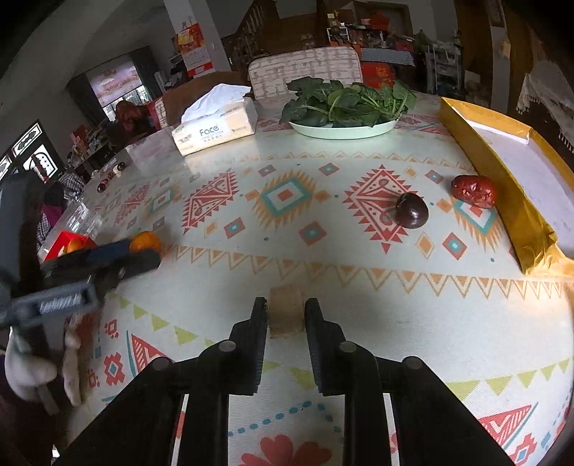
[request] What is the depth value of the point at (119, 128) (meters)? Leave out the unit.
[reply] 2.314
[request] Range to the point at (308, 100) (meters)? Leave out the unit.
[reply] 0.245
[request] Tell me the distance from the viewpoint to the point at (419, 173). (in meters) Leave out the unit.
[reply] 0.179
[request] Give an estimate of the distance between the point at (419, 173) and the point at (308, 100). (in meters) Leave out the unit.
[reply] 0.172
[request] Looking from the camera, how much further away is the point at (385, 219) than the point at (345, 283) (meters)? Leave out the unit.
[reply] 0.023
